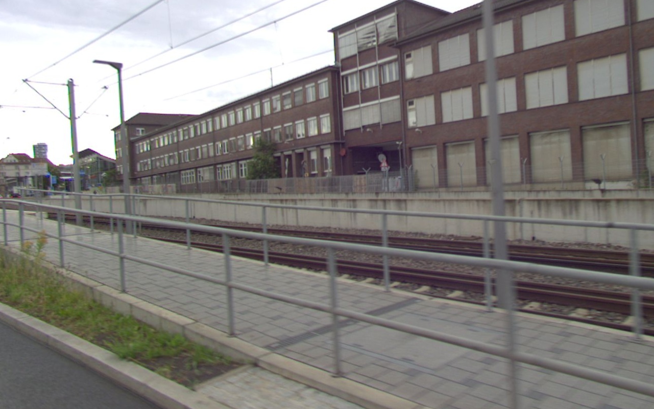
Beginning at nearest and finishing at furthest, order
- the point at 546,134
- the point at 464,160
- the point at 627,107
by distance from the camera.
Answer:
the point at 627,107 < the point at 546,134 < the point at 464,160

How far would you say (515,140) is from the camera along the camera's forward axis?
3853 cm

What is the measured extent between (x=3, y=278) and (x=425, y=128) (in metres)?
40.1

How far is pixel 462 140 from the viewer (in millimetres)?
42092

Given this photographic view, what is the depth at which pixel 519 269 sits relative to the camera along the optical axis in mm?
9861

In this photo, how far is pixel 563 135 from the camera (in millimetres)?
35460

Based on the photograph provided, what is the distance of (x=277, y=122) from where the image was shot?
65.5 m

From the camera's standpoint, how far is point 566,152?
1394 inches

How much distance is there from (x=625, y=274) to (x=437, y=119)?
121 feet

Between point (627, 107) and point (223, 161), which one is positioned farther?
point (223, 161)

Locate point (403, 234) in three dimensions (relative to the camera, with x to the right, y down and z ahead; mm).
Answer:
(2552, 976, 16702)

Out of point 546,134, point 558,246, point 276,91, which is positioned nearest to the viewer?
point 558,246

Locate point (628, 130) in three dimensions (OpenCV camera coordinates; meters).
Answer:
(20.06, -4.76, 32.02)

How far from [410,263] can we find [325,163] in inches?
1868

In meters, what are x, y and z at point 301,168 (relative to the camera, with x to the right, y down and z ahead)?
(-2.96, -4.28, 62.64)

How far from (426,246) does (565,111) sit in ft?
87.7

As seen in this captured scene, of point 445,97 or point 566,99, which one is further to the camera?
point 445,97

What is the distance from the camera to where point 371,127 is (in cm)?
5207

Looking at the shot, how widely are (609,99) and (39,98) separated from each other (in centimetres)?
3389

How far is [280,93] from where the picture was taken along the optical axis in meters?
64.5

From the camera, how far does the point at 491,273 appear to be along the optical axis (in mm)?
9421

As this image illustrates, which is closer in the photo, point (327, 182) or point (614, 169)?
point (614, 169)

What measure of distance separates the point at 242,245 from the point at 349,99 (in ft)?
133
